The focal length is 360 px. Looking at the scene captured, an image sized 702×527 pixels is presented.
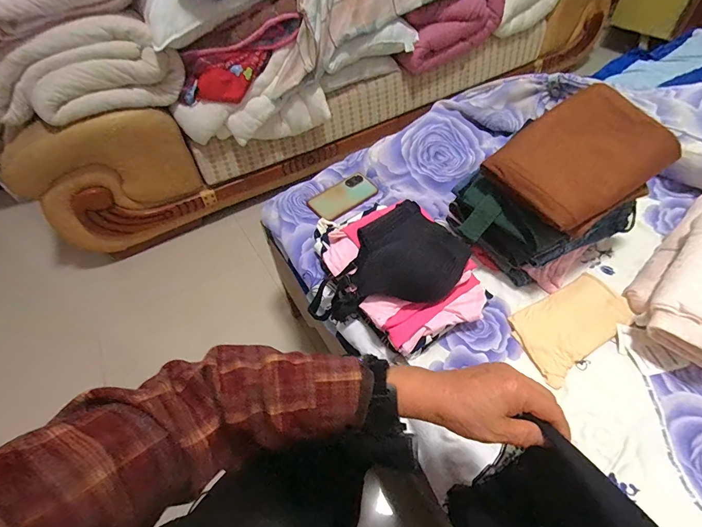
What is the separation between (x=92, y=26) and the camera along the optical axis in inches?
38.61

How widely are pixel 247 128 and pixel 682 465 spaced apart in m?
1.359

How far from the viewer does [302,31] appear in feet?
3.868

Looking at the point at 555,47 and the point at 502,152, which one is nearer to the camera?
the point at 502,152

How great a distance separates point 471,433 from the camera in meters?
0.296

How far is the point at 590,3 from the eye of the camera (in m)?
2.013

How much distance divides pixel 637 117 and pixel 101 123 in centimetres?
133.8

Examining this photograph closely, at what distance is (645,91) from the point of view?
30.68 inches

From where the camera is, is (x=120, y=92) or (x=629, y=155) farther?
(x=120, y=92)

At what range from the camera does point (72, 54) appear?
3.263 feet

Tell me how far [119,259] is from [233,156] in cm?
65.3

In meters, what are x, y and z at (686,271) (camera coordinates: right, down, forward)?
(0.481, 0.012, 0.530)

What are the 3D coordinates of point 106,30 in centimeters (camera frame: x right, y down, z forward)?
(-70.9, -67.3, 101.6)

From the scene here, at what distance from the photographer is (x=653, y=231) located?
27.71 inches

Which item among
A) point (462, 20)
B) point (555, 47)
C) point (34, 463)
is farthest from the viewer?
point (555, 47)

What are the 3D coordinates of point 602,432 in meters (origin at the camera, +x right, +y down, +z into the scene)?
(0.340, 0.229, 0.492)

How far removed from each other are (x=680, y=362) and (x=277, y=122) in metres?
1.280

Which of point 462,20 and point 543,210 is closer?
point 543,210

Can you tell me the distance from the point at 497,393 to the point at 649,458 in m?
0.352

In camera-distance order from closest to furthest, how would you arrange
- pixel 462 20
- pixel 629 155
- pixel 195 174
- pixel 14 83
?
pixel 629 155 → pixel 14 83 → pixel 195 174 → pixel 462 20

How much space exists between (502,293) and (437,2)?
4.491 feet

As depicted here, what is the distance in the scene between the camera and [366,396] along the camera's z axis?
30.8 centimetres

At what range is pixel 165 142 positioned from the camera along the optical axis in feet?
3.960
